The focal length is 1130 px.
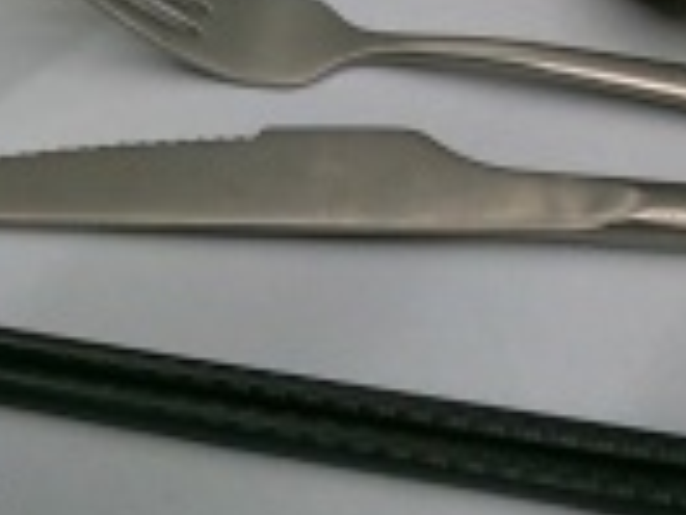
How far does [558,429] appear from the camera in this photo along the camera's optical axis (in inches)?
6.17

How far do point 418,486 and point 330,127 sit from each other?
0.061m

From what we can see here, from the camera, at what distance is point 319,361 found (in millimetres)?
163

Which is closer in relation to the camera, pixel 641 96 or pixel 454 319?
pixel 454 319

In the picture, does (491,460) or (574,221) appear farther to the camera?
(574,221)

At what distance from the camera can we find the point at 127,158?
0.179 m

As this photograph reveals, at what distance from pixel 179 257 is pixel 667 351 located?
0.243 ft

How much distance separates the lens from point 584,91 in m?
0.195

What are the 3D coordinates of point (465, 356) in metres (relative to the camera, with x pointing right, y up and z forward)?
(0.018, -0.014, 0.165)

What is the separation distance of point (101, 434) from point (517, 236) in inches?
2.67

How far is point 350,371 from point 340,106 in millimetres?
50

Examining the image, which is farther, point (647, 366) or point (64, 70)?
point (64, 70)

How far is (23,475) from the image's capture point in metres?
0.152

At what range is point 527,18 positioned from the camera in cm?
20.5

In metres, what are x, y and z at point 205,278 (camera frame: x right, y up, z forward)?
(-0.020, -0.003, 0.169)

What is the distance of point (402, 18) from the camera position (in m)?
0.203

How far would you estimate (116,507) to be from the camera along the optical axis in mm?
150

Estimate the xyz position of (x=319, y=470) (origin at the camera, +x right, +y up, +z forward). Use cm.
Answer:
(-0.3, -2.8, 15.4)

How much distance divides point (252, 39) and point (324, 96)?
0.054 ft

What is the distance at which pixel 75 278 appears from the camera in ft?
0.552

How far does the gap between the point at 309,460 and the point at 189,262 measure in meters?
0.036
